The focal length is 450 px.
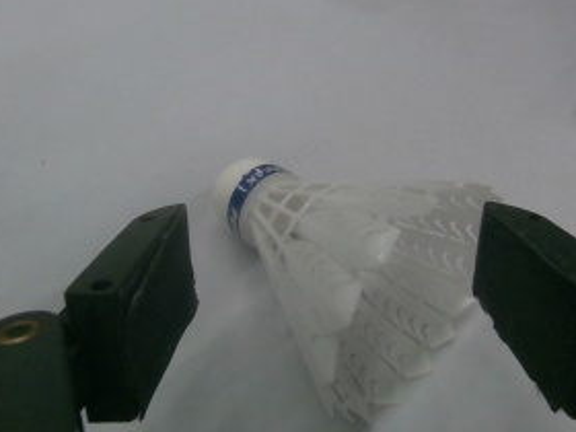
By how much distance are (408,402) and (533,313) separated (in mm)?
56

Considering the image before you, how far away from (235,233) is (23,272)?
6.6 centimetres

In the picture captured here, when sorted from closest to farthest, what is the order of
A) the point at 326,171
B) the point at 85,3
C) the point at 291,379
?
1. the point at 291,379
2. the point at 326,171
3. the point at 85,3

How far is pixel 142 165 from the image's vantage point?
168mm

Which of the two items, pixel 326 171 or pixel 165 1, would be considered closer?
pixel 326 171

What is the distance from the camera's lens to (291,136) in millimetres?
186

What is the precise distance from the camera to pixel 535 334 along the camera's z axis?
0.253 ft

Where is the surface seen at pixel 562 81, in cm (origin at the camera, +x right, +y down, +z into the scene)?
(14.3, -7.0, 22.9)

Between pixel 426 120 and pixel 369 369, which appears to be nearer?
pixel 369 369

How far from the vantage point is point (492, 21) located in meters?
0.264

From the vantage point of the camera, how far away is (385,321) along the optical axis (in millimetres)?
136

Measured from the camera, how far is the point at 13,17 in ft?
0.740

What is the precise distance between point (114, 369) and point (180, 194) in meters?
0.100

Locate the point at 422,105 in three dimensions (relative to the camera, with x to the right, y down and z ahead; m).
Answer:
(0.063, -0.051, 0.206)

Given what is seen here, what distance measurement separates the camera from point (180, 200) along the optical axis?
6.27 inches

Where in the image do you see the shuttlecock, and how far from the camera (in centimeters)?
(338,276), 8.8 centimeters

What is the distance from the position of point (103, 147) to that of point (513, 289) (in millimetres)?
150

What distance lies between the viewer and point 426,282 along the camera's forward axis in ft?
0.472
